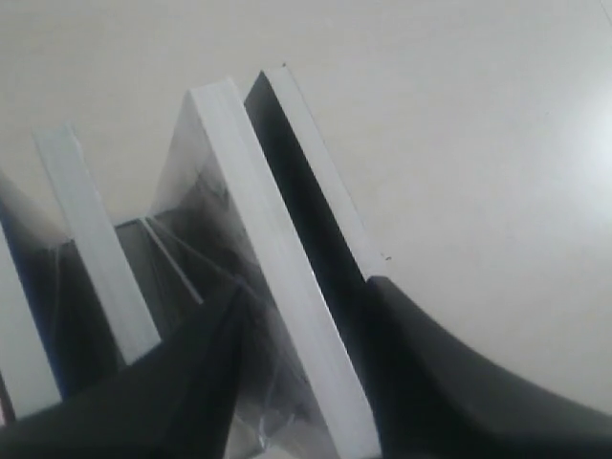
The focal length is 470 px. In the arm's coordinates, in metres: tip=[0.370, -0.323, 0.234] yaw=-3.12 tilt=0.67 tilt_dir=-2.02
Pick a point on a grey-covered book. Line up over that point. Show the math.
Grey-covered book: at (276, 287)
Spot straight below the gripper: (255, 329)
Error right in the image: about 0.003 m
Error up in the image: about 0.014 m
Image right, in the arm's axes = (cos(yaw), sin(yaw)) = (cos(-3.12), sin(-3.12)) = (-1.000, -0.022)
Image up, in the arm's axes = (-sin(yaw), cos(yaw)) = (0.022, -1.000)
Move = error right * image right + error up * image up = 0.003 * (-1.000, -0.022) + 0.014 * (0.022, -1.000) = (-0.003, -0.014) m
New position = tip + move = (0.370, -0.323) + (-0.003, -0.014) = (0.367, -0.337) m
Length of the move = sqrt((-0.003)^2 + (-0.014)^2) = 0.014 m
Lined up before moving (within 0.02 m)? 0.014 < 0.02, so yes
